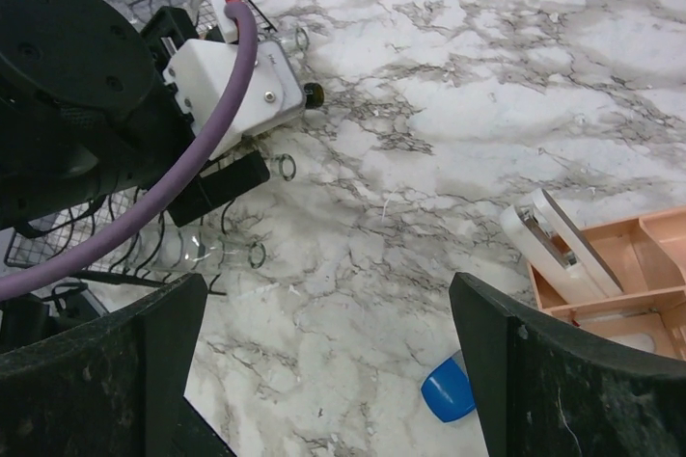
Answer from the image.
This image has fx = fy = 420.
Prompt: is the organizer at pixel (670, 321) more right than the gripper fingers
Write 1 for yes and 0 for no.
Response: 1

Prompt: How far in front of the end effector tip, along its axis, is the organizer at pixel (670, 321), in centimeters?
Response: 5.6cm.

